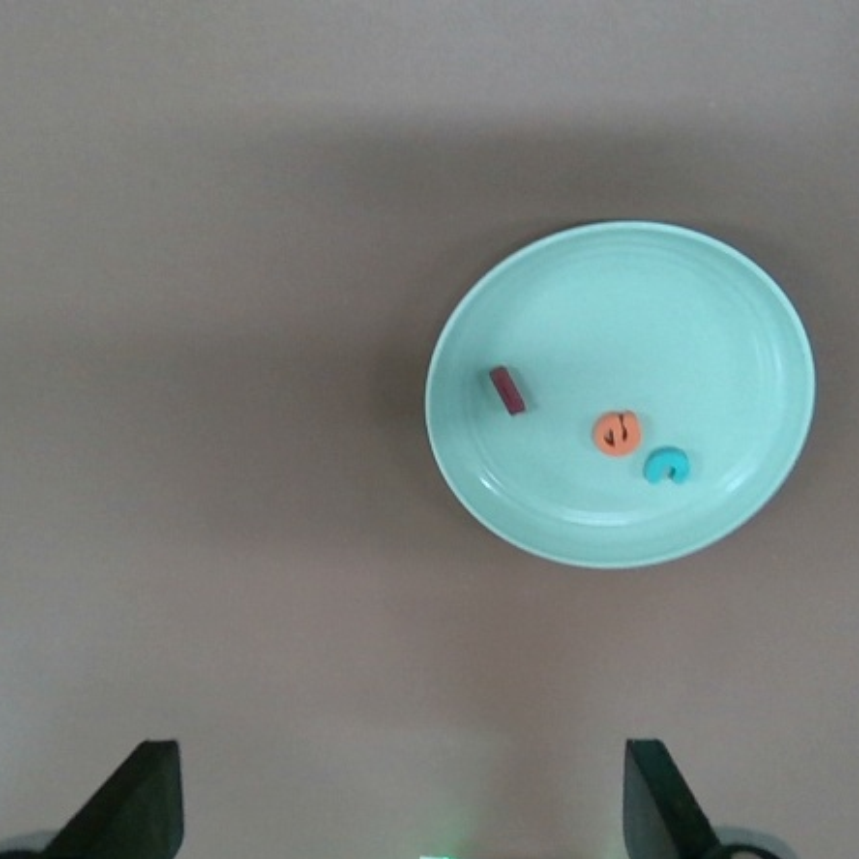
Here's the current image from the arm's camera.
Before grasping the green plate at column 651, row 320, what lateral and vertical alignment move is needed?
Right by 4.3 inches and up by 4.7 inches
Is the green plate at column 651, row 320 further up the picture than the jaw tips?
Yes
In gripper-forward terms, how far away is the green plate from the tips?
8.9 inches
